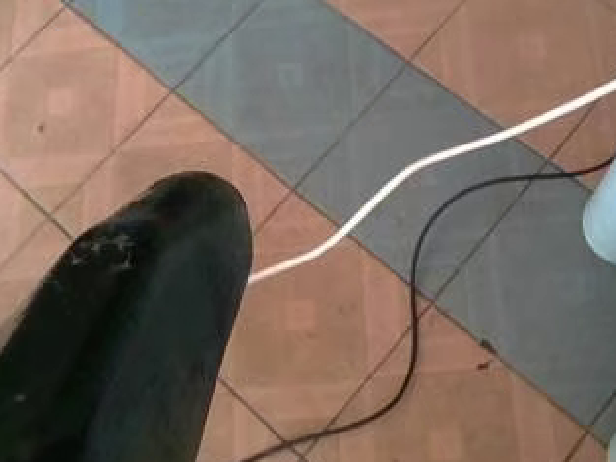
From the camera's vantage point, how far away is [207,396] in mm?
96

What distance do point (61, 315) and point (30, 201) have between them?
3.037 ft

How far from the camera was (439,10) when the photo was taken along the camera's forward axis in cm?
89.2

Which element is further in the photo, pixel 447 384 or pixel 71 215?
pixel 71 215

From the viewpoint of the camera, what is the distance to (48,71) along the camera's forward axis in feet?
3.244

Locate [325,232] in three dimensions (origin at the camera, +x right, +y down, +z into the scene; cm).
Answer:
(2.1, 0.1, 85.8)

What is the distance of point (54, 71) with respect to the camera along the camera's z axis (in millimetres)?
987

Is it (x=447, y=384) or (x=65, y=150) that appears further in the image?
(x=65, y=150)

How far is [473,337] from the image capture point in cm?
79.1

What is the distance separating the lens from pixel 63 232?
92.9 centimetres

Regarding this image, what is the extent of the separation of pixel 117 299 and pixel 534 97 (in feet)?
2.719

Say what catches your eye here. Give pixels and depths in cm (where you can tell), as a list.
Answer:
- white cable (433,160)
- tiled floor (471,209): 82.5 cm

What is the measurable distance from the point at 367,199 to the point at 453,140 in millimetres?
113

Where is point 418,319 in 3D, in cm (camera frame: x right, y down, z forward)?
(11.3, 8.9, 81.1)

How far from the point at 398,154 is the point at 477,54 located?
147 millimetres

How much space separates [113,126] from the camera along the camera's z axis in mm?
950

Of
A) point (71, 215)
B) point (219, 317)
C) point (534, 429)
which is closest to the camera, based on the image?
point (219, 317)

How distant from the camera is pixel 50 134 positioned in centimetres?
96.5
